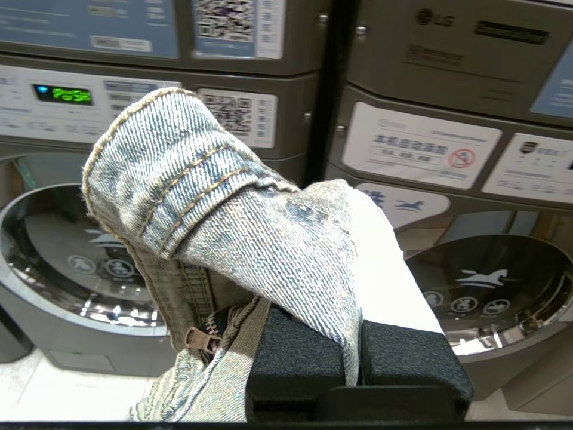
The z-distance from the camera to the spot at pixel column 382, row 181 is 57.3 centimetres.
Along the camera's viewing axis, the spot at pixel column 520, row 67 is 43.1 centimetres out.
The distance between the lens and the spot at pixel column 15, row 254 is 76.2 centimetres.
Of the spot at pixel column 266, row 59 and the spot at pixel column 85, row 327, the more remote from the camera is the spot at pixel column 85, row 327.
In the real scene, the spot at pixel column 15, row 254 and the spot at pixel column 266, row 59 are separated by 62.5 centimetres, point to point.
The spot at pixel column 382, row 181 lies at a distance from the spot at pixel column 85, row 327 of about 79.0 centimetres.
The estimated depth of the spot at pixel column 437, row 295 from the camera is 78.9 centimetres.
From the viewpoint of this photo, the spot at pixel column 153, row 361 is 108.5 centimetres away.
